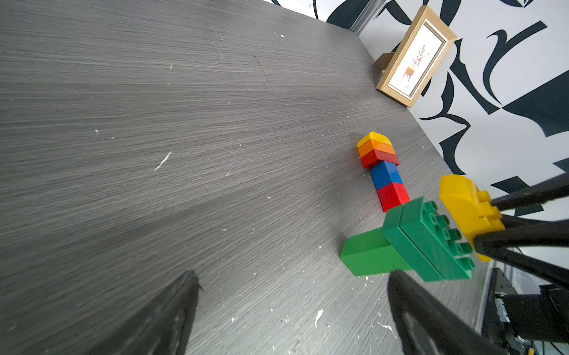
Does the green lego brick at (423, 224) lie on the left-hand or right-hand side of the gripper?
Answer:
right
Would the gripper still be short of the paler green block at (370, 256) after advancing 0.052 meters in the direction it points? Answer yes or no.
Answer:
yes
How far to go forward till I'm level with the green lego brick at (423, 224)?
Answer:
0.064 meters
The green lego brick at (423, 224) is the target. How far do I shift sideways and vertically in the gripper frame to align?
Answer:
0.109 meters right, then 0.023 meters down
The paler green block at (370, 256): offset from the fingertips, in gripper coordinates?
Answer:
0.086 meters right, then 0.084 meters down, then 0.087 meters forward
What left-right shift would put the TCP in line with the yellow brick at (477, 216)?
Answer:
0.141 meters right
